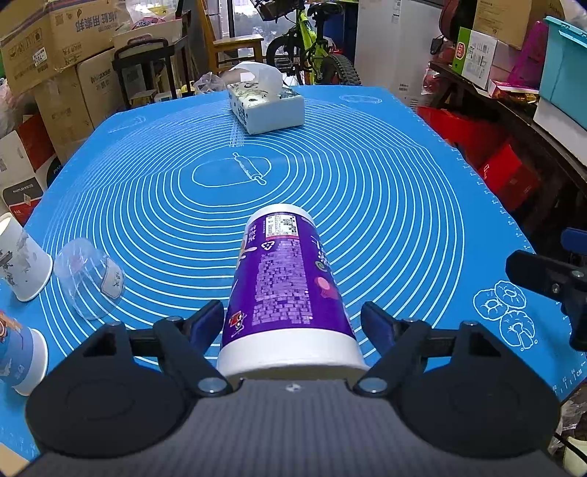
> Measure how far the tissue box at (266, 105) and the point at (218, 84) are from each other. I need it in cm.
~143.4 cm
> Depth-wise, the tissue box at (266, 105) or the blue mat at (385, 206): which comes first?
The blue mat
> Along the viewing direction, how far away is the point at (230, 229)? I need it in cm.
~25.1 cm
